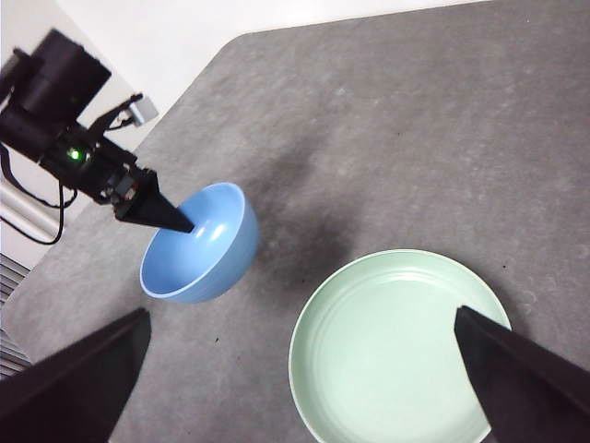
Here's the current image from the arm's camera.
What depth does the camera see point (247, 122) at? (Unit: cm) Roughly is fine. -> 74
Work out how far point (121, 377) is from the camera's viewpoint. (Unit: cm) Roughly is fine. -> 11
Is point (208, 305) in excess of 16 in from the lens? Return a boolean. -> true
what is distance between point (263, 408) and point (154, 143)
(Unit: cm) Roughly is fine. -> 61
